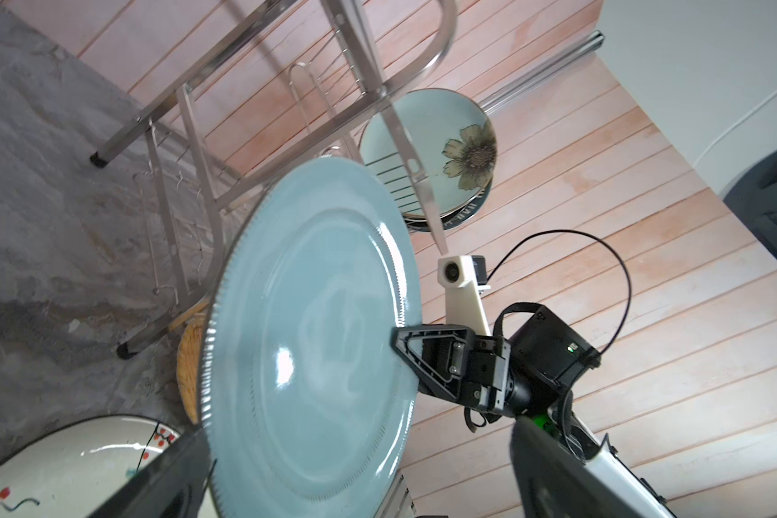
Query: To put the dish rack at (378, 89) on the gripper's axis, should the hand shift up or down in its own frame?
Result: up
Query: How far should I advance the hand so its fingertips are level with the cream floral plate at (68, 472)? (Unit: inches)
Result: 2.9 inches
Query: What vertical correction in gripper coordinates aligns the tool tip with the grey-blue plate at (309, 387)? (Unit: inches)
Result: down: 2.1 inches
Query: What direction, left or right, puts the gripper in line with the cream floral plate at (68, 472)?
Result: left
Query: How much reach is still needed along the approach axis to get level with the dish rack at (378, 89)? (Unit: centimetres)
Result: 21.6 centimetres
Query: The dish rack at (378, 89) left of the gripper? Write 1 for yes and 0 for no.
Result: 0
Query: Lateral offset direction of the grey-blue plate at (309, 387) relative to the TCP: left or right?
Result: left
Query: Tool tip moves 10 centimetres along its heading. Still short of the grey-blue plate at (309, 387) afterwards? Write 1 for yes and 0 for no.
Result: 0
